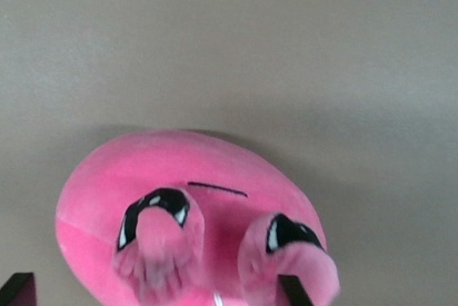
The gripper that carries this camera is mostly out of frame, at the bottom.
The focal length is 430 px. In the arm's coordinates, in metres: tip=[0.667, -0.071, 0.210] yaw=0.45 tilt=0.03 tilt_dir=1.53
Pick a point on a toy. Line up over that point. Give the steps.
Toy: at (180, 227)
Going straight down, the gripper lands at: (159, 267)
Offset right in the image: about 0.010 m
Offset up in the image: about 0.016 m
Image right, in the arm's axes = (cos(yaw), sin(yaw)) = (cos(0.45), sin(0.45)) = (0.900, 0.435)
Image up, in the arm's axes = (-sin(yaw), cos(yaw)) = (-0.435, 0.900)
Move = offset right * image right + offset up * image up = 0.010 * (0.900, 0.435) + 0.016 * (-0.435, 0.900) = (0.002, 0.019) m
New position = tip + move = (0.667, -0.071) + (0.002, 0.019) = (0.669, -0.052) m
Distance to move = sqrt(0.002^2 + 0.019^2) = 0.019 m
Lined up before moving (within 0.02 m)? 0.019 < 0.02, so yes
